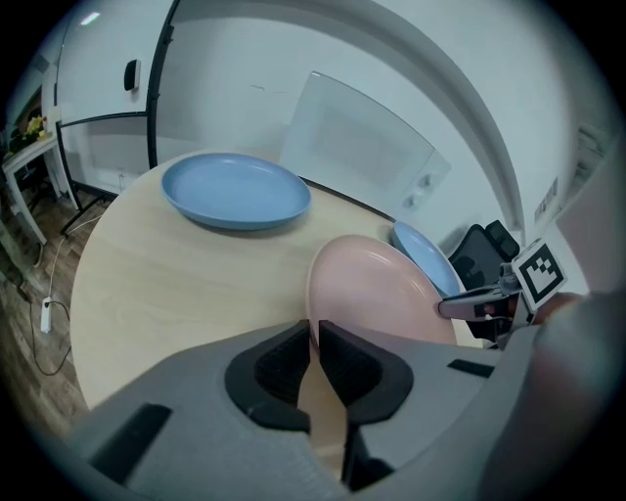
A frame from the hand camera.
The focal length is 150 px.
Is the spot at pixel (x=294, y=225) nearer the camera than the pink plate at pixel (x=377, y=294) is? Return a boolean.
false

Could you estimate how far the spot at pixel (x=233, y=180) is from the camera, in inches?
about 9.7 in

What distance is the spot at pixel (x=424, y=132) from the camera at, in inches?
about 21.1 in

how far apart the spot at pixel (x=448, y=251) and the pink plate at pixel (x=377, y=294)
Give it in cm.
about 156.7 cm

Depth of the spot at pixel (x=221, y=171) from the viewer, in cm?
about 24.7 cm

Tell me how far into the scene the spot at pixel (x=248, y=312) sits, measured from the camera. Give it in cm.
about 12.4 cm

